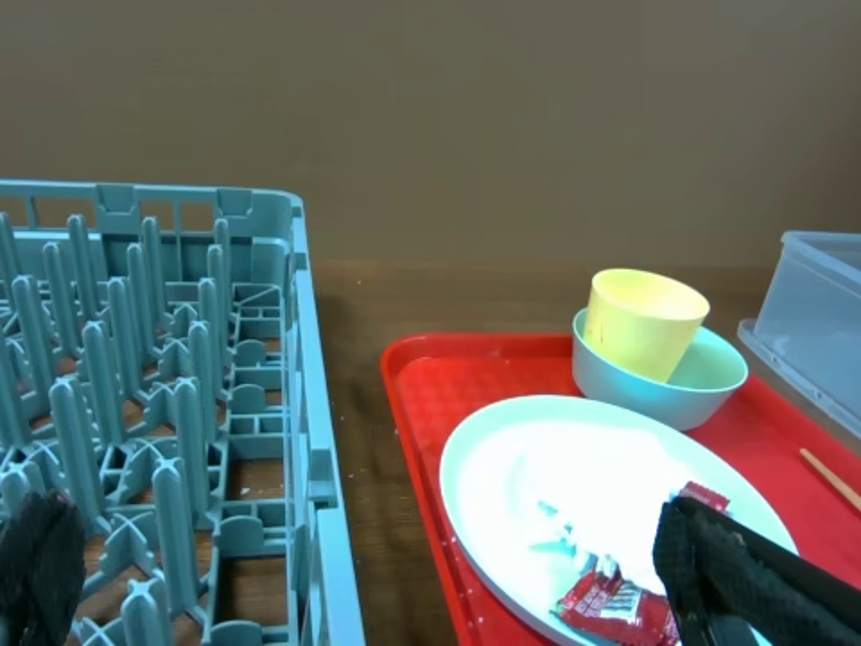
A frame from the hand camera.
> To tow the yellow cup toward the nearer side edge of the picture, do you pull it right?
Yes.
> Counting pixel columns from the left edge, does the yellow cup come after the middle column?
Yes.
